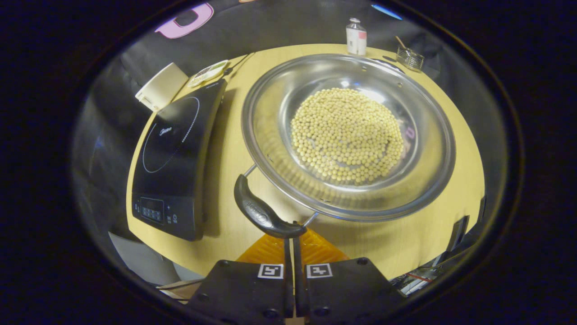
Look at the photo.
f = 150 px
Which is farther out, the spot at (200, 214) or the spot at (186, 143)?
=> spot at (186, 143)
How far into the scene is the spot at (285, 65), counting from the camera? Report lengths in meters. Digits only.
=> 0.190
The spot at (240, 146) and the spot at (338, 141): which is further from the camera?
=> spot at (240, 146)
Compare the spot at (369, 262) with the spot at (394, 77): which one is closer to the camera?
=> spot at (369, 262)
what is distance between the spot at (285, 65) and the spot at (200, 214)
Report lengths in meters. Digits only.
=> 0.295
